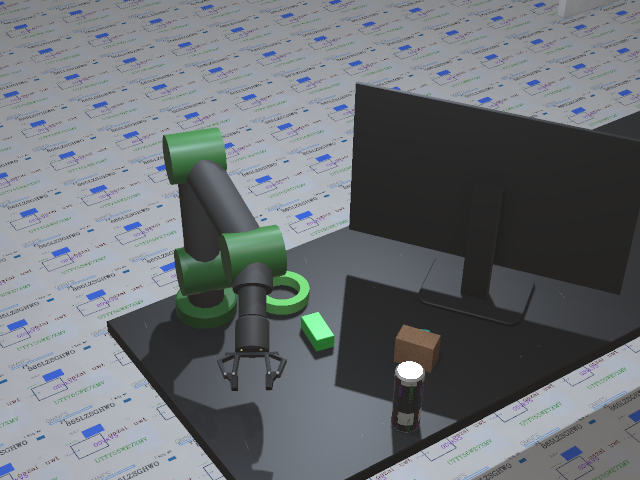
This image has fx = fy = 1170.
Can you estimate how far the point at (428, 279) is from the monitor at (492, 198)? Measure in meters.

0.28 metres

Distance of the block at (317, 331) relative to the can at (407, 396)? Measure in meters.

0.30 metres

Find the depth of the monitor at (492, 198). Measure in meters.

2.27 metres

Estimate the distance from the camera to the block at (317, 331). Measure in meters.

2.30 metres

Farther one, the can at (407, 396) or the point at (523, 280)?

the point at (523, 280)

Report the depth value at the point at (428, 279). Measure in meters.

2.47 metres

